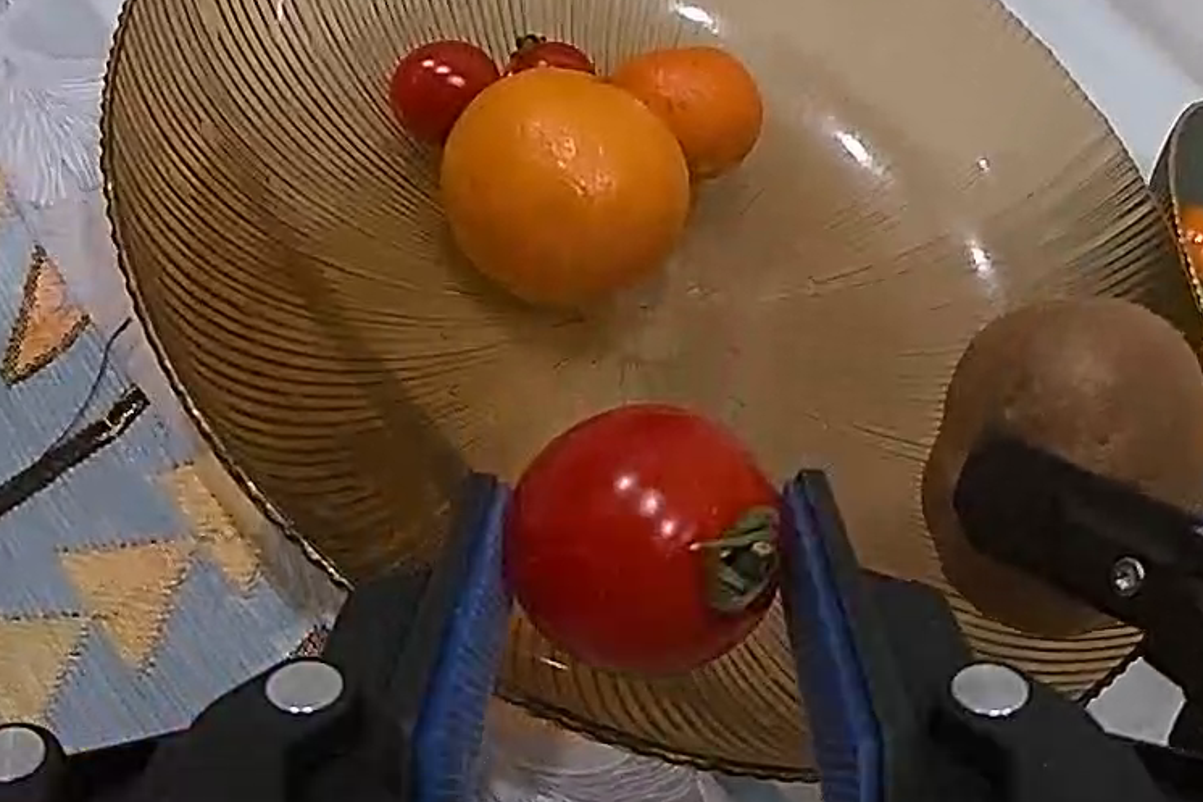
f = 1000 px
Suppose scene points in front of the lens get negative z values. Which object's z is the maximum of the two, the orange near (563, 181) or the cherry tomato near (644, 531)?
the cherry tomato
If the orange near (563, 181) and the cherry tomato near (644, 531) were slid sideways until both sat on one line of sight from the camera, which would be hidden behind the other, the orange near (563, 181) or the cherry tomato near (644, 531)?
the orange
Which side should I shove the amber bowl near (931, 181) from, left or right, so it slides out of the frame across the closer side edge?
left
